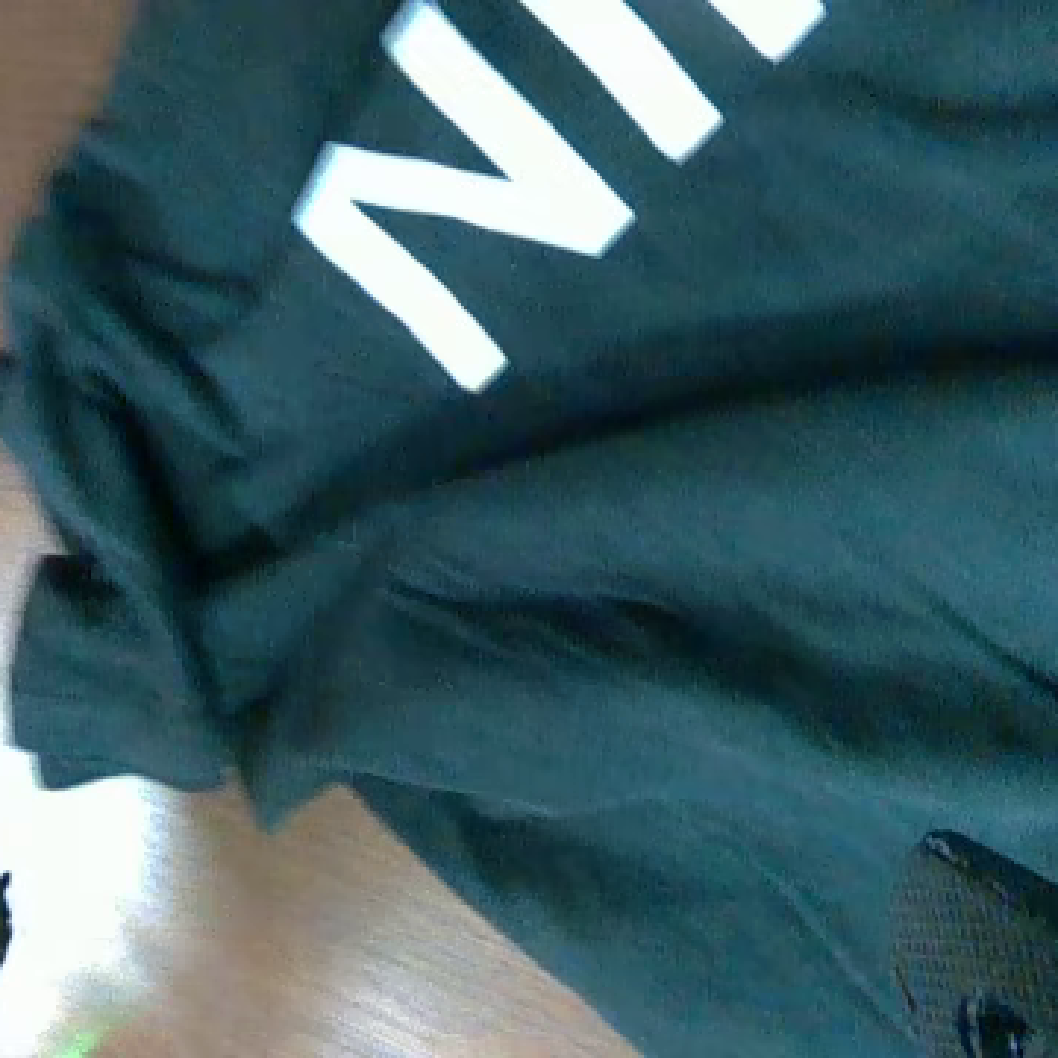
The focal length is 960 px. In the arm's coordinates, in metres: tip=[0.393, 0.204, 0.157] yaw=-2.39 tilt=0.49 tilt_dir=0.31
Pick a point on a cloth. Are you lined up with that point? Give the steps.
Cloth: pixel (706, 456)
Spot straight below the gripper: (732, 533)
Error right in the image ≈ -0.006 m
Error up in the image ≈ 0.020 m
Image right, in the arm's axes = (cos(yaw), sin(yaw)) = (cos(-2.39), sin(-2.39)) = (-0.731, -0.683)
Image up, in the arm's axes = (-sin(yaw), cos(yaw)) = (0.683, -0.731)
Move = error right · image right + error up · image up = -0.006 · (-0.731, -0.683) + 0.020 · (0.683, -0.731) = (0.018, -0.011) m
Goal = tip + move = (0.393, 0.204) + (0.018, -0.011) = (0.411, 0.193) m
Length of the move = √(0.018² + (-0.011)²) = 0.021 m
Lined up (within 0.02 m)? 0.021 ≥ 0.02, so no
